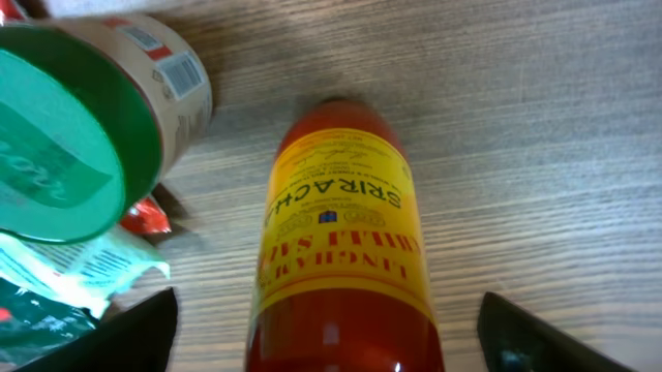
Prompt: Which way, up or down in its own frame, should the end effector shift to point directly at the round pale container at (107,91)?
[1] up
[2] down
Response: 1

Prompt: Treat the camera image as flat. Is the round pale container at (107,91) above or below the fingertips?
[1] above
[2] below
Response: 1

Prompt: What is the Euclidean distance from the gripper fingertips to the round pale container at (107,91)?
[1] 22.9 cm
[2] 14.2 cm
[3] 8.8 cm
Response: 3

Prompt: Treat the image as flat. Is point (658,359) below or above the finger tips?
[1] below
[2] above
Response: 1

